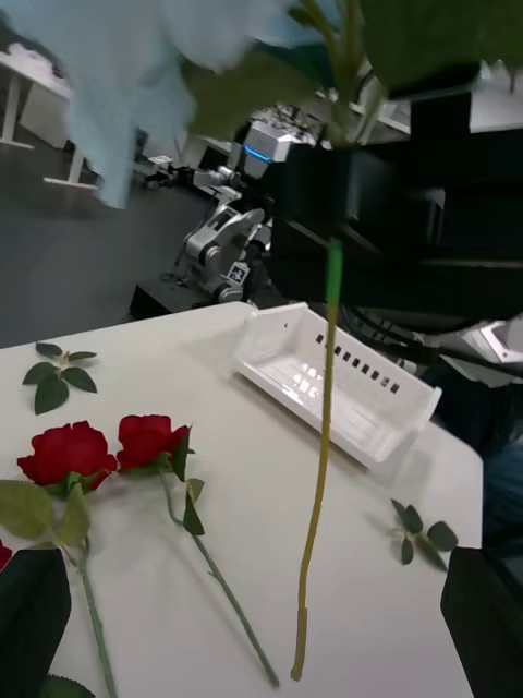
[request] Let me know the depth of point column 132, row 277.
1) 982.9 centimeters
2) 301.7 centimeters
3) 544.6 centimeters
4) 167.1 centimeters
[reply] 2
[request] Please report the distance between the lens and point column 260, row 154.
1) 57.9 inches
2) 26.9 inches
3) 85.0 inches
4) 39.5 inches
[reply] 3
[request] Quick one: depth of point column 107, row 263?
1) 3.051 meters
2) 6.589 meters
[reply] 1
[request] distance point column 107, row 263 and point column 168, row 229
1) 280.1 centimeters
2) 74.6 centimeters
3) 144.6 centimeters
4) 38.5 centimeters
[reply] 3
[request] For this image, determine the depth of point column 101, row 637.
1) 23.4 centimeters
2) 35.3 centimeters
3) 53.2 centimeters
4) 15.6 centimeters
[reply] 2
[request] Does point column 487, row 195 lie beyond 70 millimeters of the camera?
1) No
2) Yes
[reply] 2
